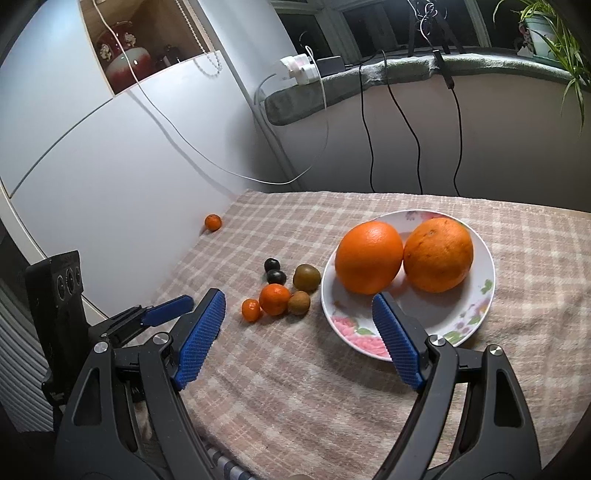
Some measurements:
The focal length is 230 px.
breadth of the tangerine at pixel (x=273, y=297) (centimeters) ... 3
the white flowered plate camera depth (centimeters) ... 16
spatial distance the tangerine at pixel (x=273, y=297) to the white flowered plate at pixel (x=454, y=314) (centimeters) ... 19
